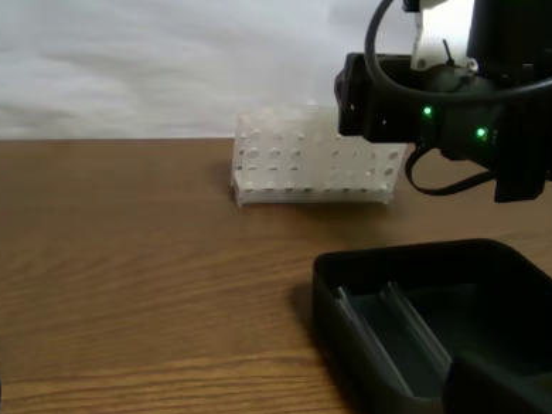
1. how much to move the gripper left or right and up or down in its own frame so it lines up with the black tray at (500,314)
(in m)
right: 0.217 / down: 0.168
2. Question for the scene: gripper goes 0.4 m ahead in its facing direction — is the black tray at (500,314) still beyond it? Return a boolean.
false
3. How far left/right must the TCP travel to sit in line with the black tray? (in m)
right: 0.217
